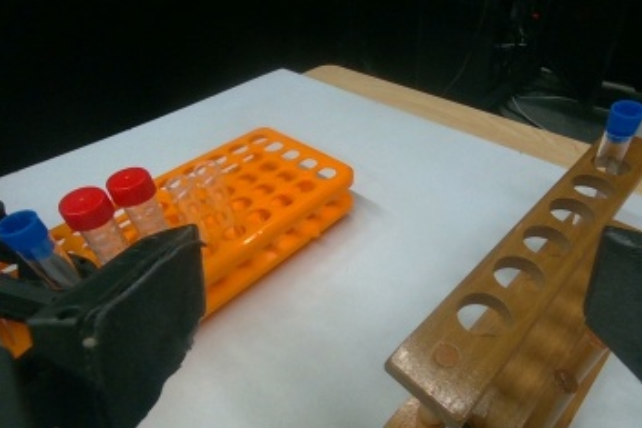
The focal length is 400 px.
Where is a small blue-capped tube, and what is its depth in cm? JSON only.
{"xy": [19, 230], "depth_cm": 17.2}
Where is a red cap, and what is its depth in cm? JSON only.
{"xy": [86, 208], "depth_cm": 18.1}
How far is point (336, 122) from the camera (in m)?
0.484
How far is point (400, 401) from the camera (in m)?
0.226
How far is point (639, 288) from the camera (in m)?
0.073
